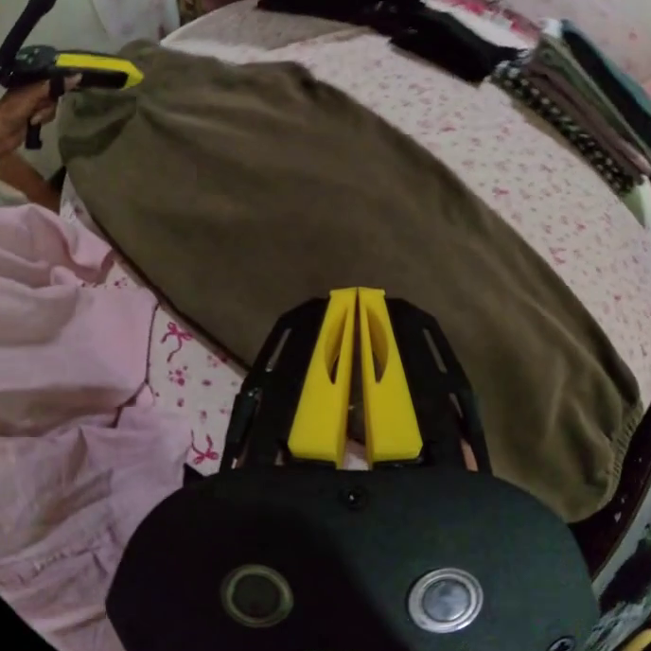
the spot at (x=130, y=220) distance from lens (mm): 223
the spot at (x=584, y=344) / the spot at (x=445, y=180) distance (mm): 244
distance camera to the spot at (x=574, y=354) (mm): 199
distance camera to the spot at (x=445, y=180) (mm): 230
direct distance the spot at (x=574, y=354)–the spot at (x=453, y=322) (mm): 153
